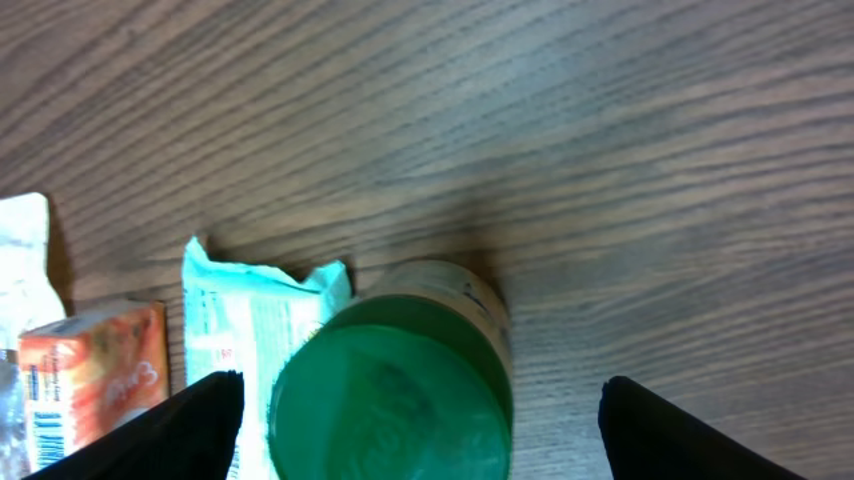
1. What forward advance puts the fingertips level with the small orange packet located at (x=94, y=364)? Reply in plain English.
Along the tool axis, the small orange packet located at (x=94, y=364) sits beyond the tool tip by 0.067 m.
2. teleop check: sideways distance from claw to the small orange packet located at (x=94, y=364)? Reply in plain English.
Centering the tool tip on the small orange packet located at (x=94, y=364) calls for a sideways translation of 0.136 m to the left.
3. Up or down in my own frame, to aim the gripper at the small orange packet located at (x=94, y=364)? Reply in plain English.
To aim directly at the small orange packet located at (x=94, y=364), the end effector must shift, in its own frame, down.
